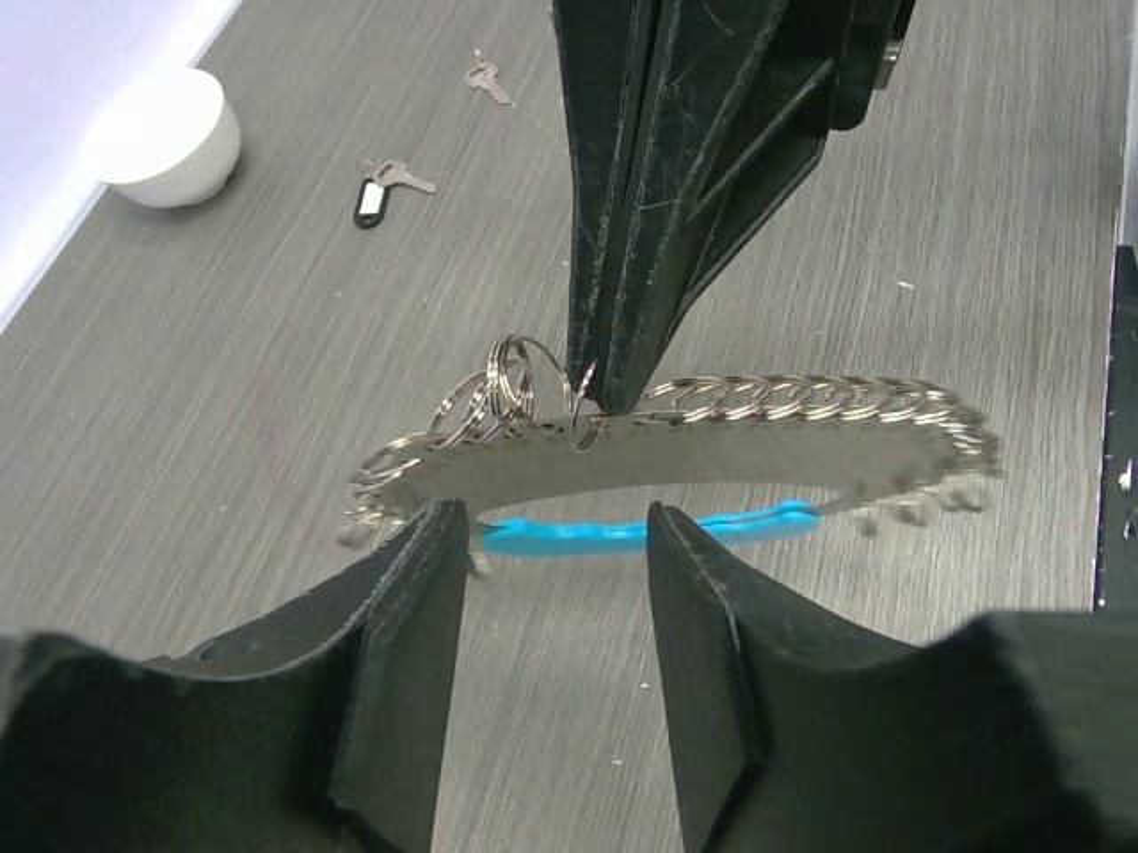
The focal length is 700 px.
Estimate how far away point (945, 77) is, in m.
0.43
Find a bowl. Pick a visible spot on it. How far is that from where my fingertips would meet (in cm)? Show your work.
Where the fingertips would meet: at (554, 516), depth ≈ 14.9 cm
Bowl: at (164, 146), depth ≈ 50.3 cm
Forward = object depth - fingertip depth = 50.3 - 14.9 = 35.4 cm
Right of the fingertips ≈ -29.3 cm
Down from the fingertips ≈ -22.5 cm
Distance = sqrt(forward^2 + right^2 + down^2) = sqrt(35.4^2 + (-29.3)^2 + (-22.5)^2) = 51.2 cm
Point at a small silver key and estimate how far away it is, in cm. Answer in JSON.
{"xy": [484, 75], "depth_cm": 52.1}
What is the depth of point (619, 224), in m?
0.12
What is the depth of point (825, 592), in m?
0.32
